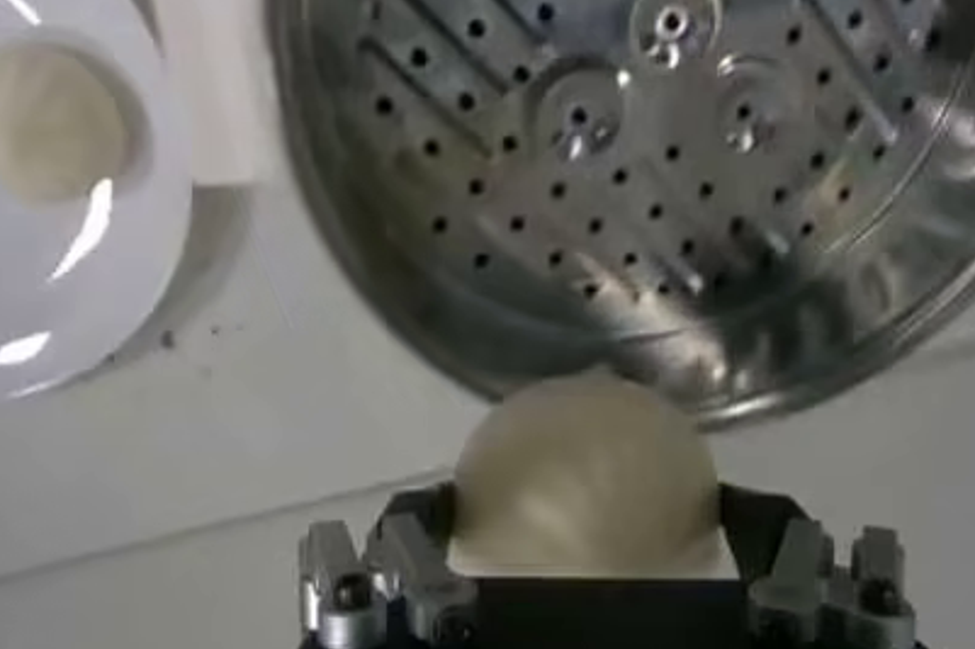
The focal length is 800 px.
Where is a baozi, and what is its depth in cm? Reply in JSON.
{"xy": [575, 477], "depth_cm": 22.2}
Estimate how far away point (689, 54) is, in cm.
30.9
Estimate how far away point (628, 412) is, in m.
0.232
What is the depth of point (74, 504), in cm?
53.2
